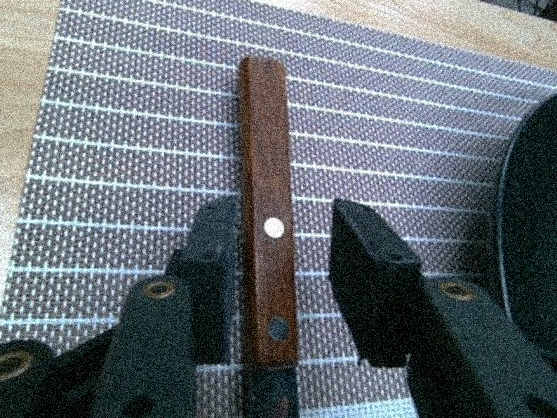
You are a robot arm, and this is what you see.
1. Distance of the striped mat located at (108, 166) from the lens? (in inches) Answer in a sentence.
From the viewpoint of this photo, the striped mat located at (108, 166) is 4.3 in away.
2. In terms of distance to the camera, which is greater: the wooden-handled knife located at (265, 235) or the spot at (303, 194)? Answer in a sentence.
Out of the wooden-handled knife located at (265, 235) and the spot at (303, 194), the one further from the camera is the spot at (303, 194).
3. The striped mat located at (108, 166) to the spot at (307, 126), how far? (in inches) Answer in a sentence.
The distance from the striped mat located at (108, 166) to the spot at (307, 126) is 2.8 in.
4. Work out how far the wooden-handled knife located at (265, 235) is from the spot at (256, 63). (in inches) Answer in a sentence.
Taking depth into account, the wooden-handled knife located at (265, 235) and the spot at (256, 63) are 2.2 in apart.
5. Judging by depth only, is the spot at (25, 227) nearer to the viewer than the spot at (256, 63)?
yes
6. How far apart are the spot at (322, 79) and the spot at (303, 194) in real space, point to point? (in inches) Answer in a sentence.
distance from the spot at (322, 79) to the spot at (303, 194) is roughly 2.1 in
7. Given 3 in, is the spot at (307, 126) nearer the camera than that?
no
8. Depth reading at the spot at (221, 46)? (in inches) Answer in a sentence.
The distance from the camera to the spot at (221, 46) is 5.6 in.
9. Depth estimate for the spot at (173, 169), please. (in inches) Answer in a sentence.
The scene depth at the spot at (173, 169) is 4.6 in.
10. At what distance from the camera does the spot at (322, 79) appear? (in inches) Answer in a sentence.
The camera sees the spot at (322, 79) at a depth of 6.1 in.
